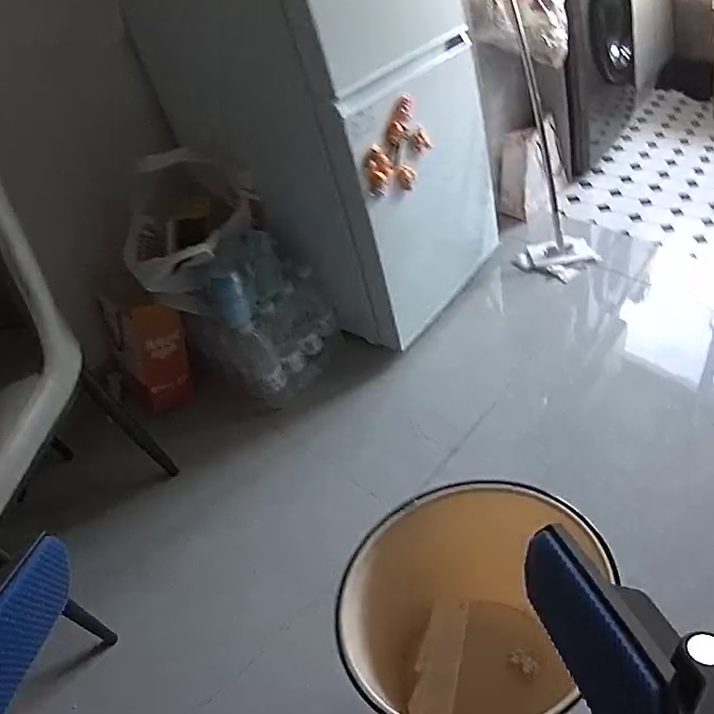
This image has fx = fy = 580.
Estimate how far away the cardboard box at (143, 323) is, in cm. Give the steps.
Actual size ≈ 30.5 cm
Endpoints: (129, 278), (170, 407)
Apparent size = √((170 − 129)² + (407 − 278)²) = 135 px
Distance = focal length × actual size / apparent size = 580 × 30.5 / 135 = 131.0 cm
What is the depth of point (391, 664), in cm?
54.8
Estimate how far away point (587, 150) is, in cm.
148.0
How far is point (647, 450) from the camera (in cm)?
89.9
